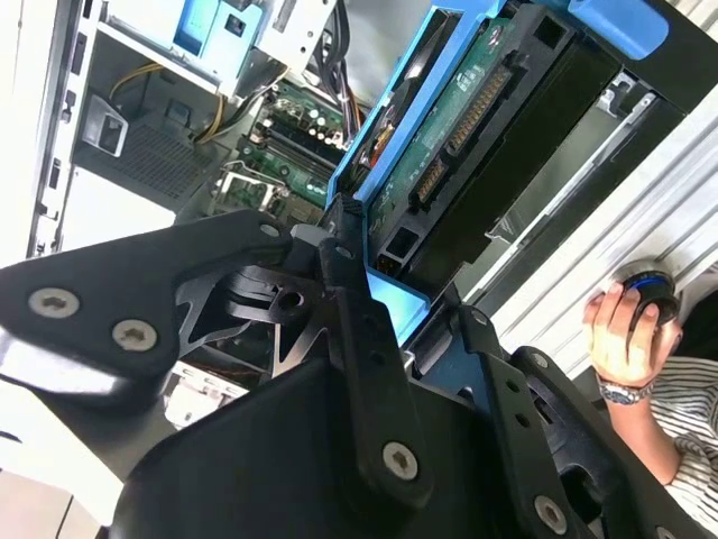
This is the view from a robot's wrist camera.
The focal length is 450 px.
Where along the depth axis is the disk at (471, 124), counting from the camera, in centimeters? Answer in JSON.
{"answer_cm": 11.2}

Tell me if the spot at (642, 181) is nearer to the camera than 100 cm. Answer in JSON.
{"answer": true}

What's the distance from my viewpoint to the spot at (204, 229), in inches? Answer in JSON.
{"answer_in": 3.8}

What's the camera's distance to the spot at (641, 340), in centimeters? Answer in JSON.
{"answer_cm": 49.9}

